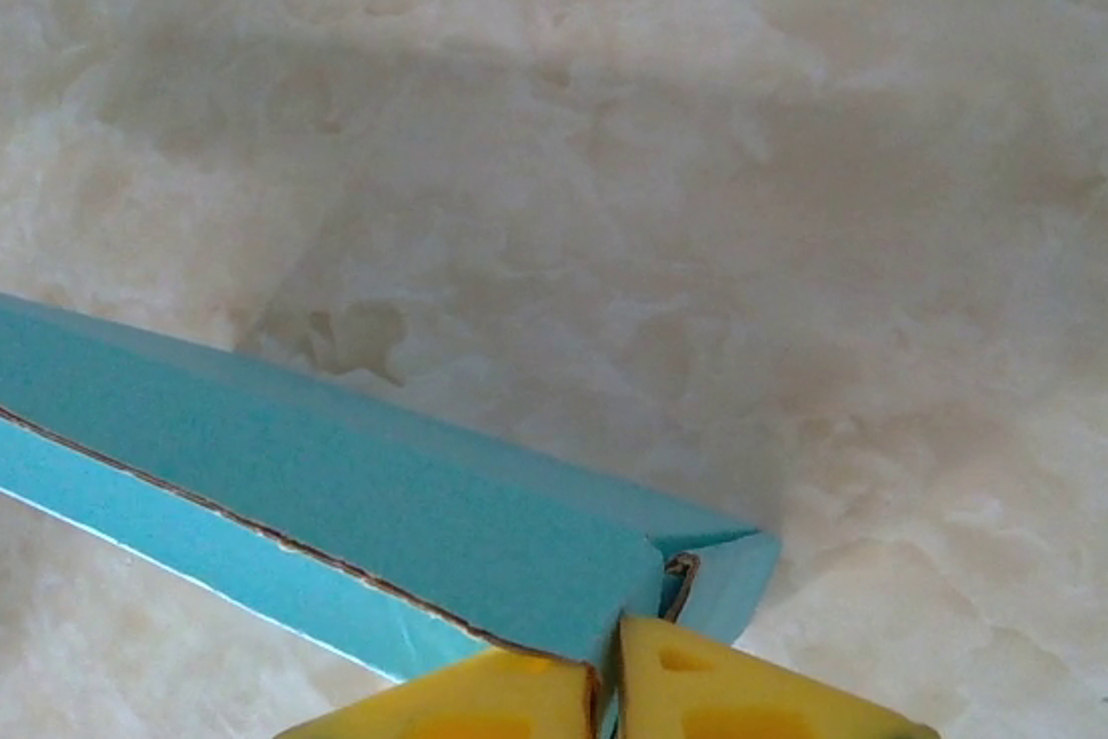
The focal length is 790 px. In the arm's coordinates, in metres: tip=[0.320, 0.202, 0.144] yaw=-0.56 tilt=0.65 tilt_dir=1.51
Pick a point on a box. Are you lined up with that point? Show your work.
Box: pixel (362, 474)
Spot straight below the gripper: (763, 546)
Error right in the image: about -0.035 m
Error up in the image: about 0.023 m
Image right, in the arm's axes = (cos(yaw), sin(yaw)) = (cos(-0.56), sin(-0.56)) = (0.847, -0.531)
Image up, in the arm's axes = (-sin(yaw), cos(yaw)) = (0.531, 0.847)
Move = error right * image right + error up * image up = -0.035 * (0.847, -0.531) + 0.023 * (0.531, 0.847) = (-0.017, 0.038) m
New position = tip + move = (0.320, 0.202) + (-0.017, 0.038) = (0.303, 0.240) m
Distance to move = sqrt((-0.017)^2 + 0.038^2) = 0.042 m
Lined up (within 0.02 m)? 0.042 >= 0.02, so no
